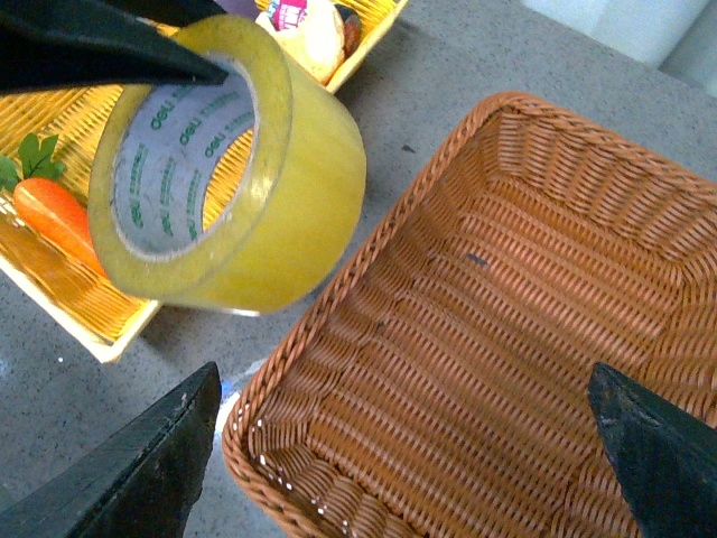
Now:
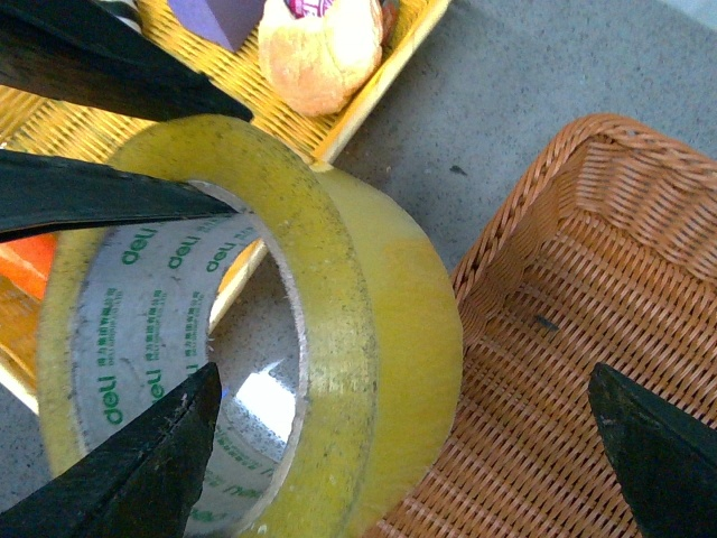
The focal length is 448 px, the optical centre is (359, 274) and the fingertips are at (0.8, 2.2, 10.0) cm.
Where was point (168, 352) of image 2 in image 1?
[175, 205]
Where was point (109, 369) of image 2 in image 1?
[136, 197]
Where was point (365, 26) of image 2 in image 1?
[330, 33]
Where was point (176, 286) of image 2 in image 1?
[183, 159]
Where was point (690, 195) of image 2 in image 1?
[580, 151]
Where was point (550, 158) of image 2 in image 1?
[469, 124]
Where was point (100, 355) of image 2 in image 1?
[131, 186]
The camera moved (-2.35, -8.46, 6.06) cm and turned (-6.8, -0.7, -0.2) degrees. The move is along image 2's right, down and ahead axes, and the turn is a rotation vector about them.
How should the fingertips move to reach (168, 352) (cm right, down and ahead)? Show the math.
Match in image 1: (175, 205)
Lens distortion: small
Without the rotation = (175, 205) rotated by (6.8, 0.7, 0.2) degrees = (177, 149)
Parallax in y = 149 - 352 = -203 px
Pixels from centre = 149 - 274 = -125 px
Depth = (focal length * move down - pixels from centre * move ahead) / parallax = (448 * (-8.46) - (-125) * 6.06) / (-203) = (-3790.08 - (-757.5)) / (-203) = -3032.58 / (-203) = 14.9 cm
Right of the camera = (x - centre x) * depth / focal length = (168 - 359) * 14.9 / 448 = -6.4 cm
Down from the camera = (y - centre y) * depth / focal length = (352 - 274) * 14.9 / 448 = 2.6 cm
Offset = (right, down, depth) - fingertips = (-6.4, 2.6, 14.9) - (0.8, 2.2, 10.0) = (-7.2, 0.4, 4.9) cm
Between the fingers? no
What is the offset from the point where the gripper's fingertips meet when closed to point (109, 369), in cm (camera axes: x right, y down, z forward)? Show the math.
Match in image 1: (136, 197)
Lens distortion: small
Without the rotation = (136, 197) rotated by (6.8, 0.7, 0.2) degrees = (137, 141)
Parallax in y = 141 - 369 = -228 px
Pixels from centre = 141 - 274 = -133 px
Depth = (focal length * move down - pixels from centre * move ahead) / parallax = (448 * (-8.46) - (-133) * 6.06) / (-228) = (-3790.08 - (-805.98)) / (-228) = -2984.1 / (-228) = 13.1 cm
Right of the camera = (x - centre x) * depth / focal length = (109 - 359) * 13.1 / 448 = -7.3 cm
Down from the camera = (y - centre y) * depth / focal length = (369 - 274) * 13.1 / 448 = 2.8 cm
Offset = (right, down, depth) - fingertips = (-7.3, 2.8, 13.1) - (0.8, 2.2, 10.0) = (-8.1, 0.6, 3.1) cm
Between the fingers? no
